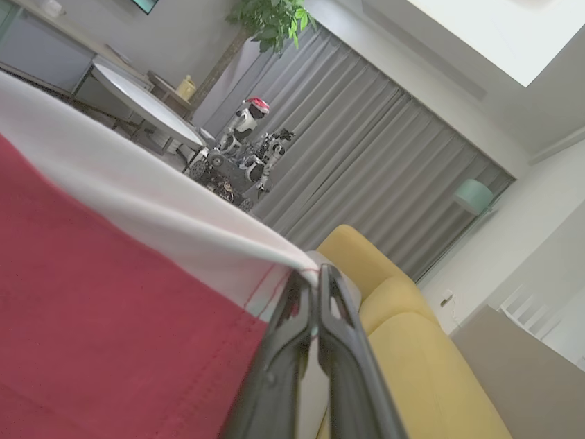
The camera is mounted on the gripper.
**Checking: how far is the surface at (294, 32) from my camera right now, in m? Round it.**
It's about 3.40 m away.

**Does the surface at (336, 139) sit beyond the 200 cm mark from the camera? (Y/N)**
Y

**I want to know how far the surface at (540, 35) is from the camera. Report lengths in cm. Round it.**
I'd say 212 cm.

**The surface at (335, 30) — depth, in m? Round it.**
About 3.77 m from the camera.

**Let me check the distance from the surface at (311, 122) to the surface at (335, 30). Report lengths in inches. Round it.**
Close to 38 in.

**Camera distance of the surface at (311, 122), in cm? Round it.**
It's 387 cm away.

